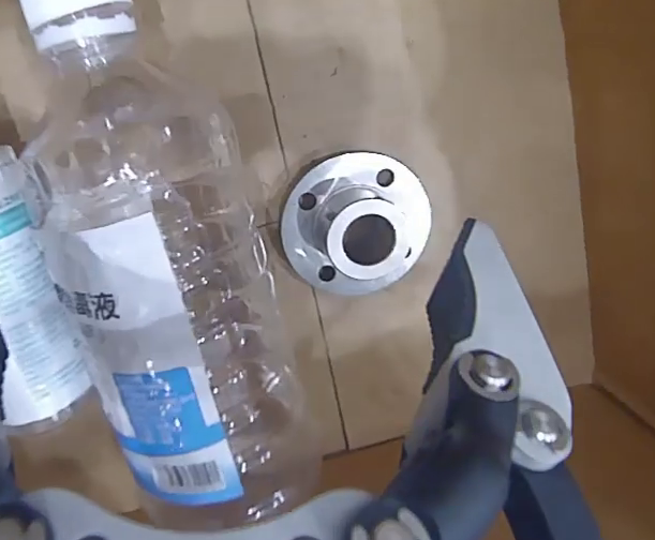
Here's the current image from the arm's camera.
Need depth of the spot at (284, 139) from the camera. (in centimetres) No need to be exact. 19 centimetres
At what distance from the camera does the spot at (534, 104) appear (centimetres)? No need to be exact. 21 centimetres
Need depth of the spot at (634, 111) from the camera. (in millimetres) 191 millimetres
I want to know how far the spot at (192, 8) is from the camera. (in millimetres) 166 millimetres
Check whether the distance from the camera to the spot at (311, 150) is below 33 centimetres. yes
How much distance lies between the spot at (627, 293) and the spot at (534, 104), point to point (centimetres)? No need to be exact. 8 centimetres
